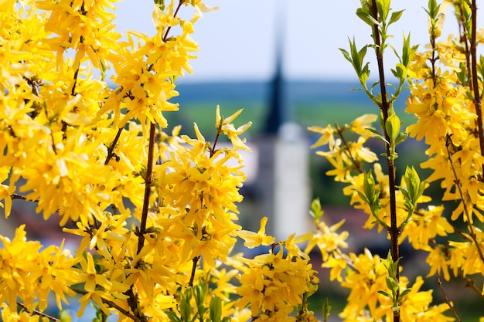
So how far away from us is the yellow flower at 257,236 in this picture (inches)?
33.1 inches

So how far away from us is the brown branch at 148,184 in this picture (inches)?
32.9 inches

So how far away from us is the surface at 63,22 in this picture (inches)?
32.7 inches

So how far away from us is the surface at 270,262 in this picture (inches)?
33.0 inches

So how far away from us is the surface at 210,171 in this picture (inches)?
32.7 inches

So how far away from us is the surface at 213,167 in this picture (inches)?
32.7 inches

